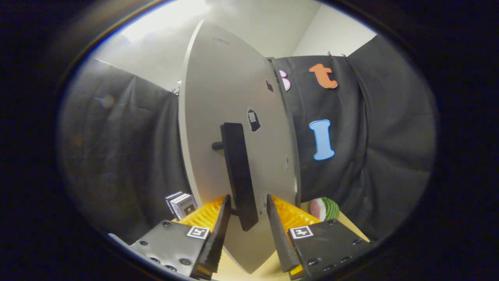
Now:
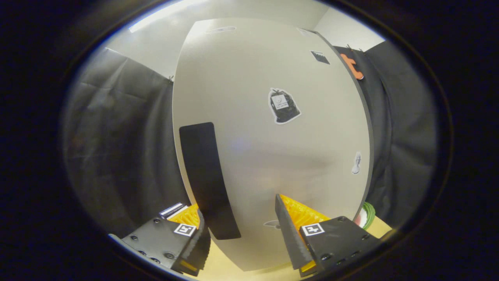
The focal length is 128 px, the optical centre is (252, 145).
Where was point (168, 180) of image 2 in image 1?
[173, 175]
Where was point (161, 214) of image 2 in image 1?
[166, 197]
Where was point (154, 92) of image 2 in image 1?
[160, 104]
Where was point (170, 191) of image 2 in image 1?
[173, 184]
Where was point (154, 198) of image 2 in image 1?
[161, 188]
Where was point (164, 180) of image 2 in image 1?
[169, 175]
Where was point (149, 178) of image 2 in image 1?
[158, 173]
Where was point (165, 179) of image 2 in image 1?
[170, 174]
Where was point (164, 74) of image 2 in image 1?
[167, 88]
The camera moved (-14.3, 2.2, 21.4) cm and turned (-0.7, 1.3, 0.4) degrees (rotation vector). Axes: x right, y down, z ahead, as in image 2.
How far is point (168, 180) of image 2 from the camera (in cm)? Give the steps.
Match in image 1: (173, 175)
Lens distortion: too large to triangulate
Depth: about 67.6 cm
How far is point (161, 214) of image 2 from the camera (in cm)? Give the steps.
Match in image 1: (166, 197)
Lens distortion: too large to triangulate
Depth: about 33.3 cm
